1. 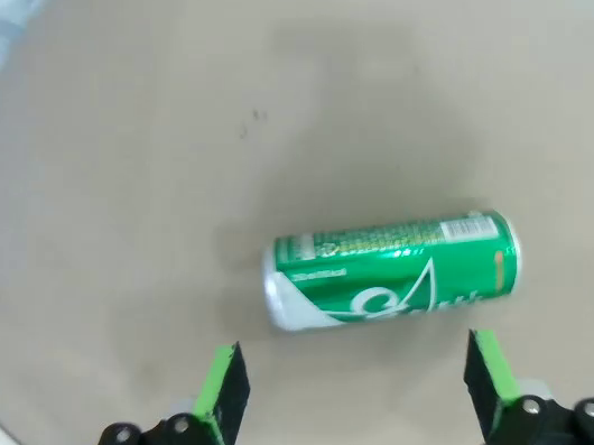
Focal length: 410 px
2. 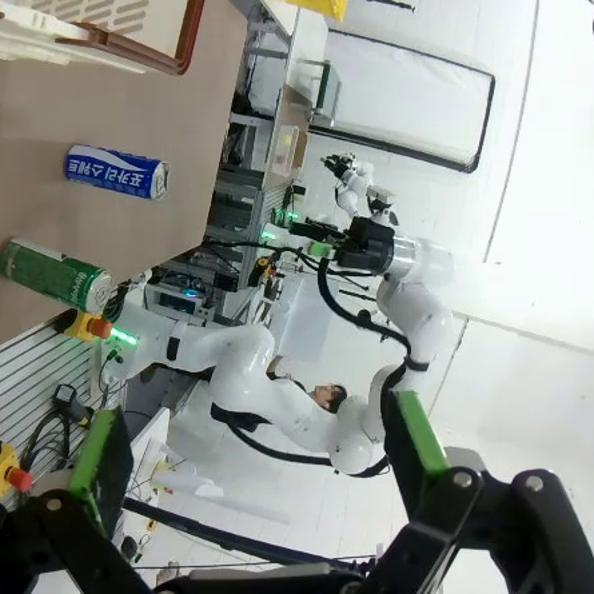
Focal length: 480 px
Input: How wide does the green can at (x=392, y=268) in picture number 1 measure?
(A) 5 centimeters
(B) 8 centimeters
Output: (A) 5 centimeters
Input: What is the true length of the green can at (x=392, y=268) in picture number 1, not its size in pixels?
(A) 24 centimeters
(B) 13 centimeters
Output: (B) 13 centimeters
